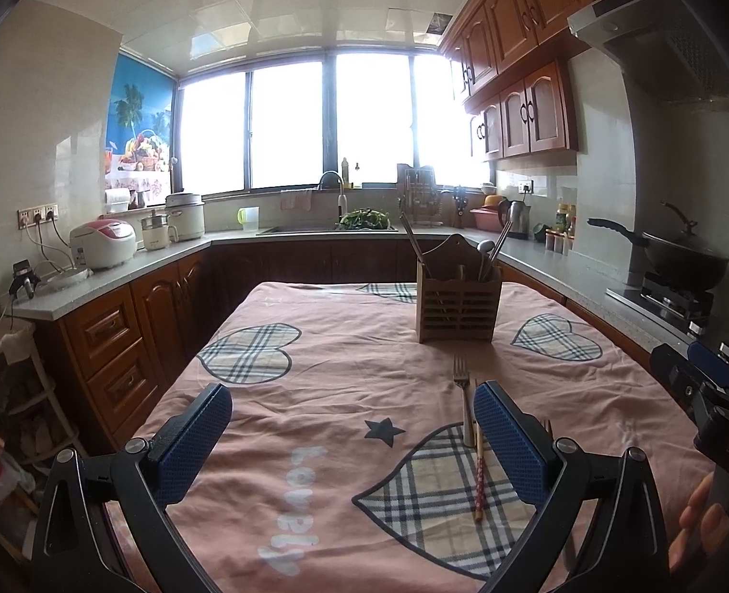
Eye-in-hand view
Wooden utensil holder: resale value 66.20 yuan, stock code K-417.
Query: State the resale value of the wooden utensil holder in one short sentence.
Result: The wooden utensil holder has a resale value of 66.20 yuan.
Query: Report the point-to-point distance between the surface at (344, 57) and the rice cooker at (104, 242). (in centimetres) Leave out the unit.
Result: 218.3
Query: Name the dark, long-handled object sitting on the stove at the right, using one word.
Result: Pan
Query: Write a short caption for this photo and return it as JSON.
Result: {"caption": "A two-jawed gripper over a cloth-covered table in a kitchen with wooden cabinets and bright windows"}
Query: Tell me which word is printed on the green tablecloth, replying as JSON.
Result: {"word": "lovely", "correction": "The cloth is pink, not green."}
